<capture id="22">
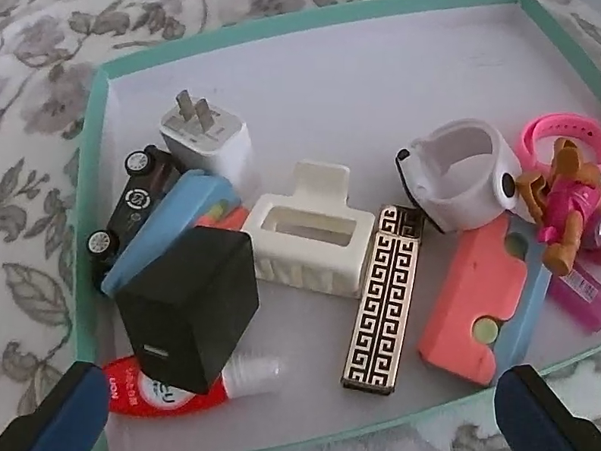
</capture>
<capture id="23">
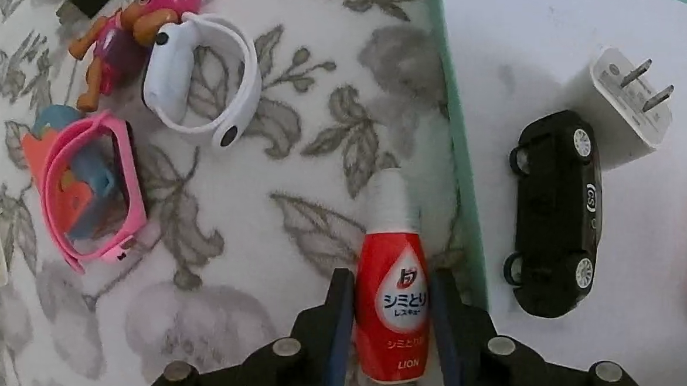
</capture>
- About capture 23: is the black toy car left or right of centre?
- right
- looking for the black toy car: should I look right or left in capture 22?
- left
